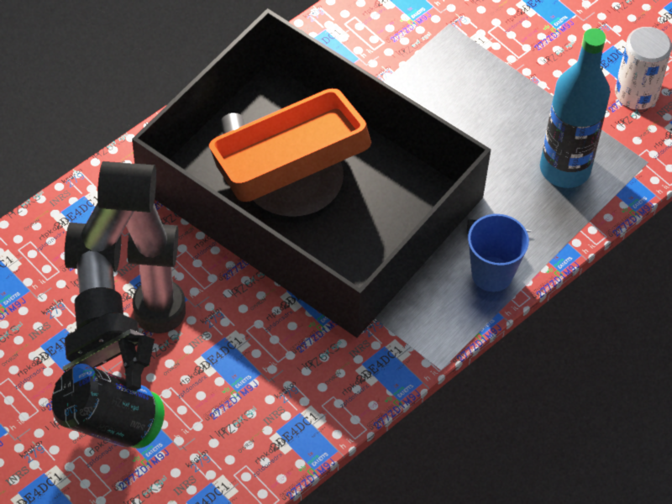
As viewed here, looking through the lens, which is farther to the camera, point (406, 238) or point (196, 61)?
point (196, 61)

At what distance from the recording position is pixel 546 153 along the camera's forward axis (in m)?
2.746

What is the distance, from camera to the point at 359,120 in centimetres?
266.4

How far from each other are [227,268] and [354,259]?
0.180 m

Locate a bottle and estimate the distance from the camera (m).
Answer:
(576, 116), 2.632 m

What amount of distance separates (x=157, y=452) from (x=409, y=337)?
0.383m

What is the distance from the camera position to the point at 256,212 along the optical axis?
2737 mm

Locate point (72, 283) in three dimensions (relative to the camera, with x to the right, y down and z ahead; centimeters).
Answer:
(-36.7, 4.4, 266.9)

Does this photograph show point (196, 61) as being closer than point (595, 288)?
No

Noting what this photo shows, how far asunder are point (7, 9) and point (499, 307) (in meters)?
1.523

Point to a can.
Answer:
[643, 67]

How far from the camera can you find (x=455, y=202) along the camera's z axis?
8.744 feet

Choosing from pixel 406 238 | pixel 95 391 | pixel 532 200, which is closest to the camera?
pixel 95 391

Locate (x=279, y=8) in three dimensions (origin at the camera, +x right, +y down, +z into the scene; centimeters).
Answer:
(-11.3, -48.3, 380.0)

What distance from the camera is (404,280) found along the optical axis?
2.670 metres

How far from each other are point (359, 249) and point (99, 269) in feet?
1.826

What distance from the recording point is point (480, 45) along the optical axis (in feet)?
9.561

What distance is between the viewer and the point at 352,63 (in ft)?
8.982

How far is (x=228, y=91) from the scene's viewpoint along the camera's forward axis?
9.250 ft
